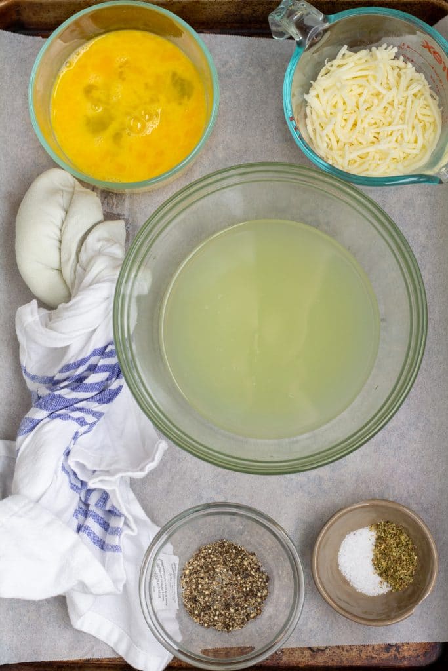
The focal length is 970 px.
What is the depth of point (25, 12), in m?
0.706
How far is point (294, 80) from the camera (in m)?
0.677
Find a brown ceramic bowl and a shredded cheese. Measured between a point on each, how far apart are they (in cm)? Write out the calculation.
Brown ceramic bowl: at (344, 590), depth ~ 70.2 cm
Shredded cheese: at (372, 114), depth ~ 66.3 cm
Gap across the image ~ 33.6 cm
Depth gap = 70.2 - 66.3 = 3.9 cm
Distance = sqrt(gap across the image**2 + depth gap**2) = sqrt(33.6**2 + 3.9**2) = 33.8 cm
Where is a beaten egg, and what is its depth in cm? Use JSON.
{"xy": [128, 107], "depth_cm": 68.7}
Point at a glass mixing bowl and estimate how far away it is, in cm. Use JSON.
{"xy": [269, 203], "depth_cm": 69.5}
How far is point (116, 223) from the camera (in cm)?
69.6
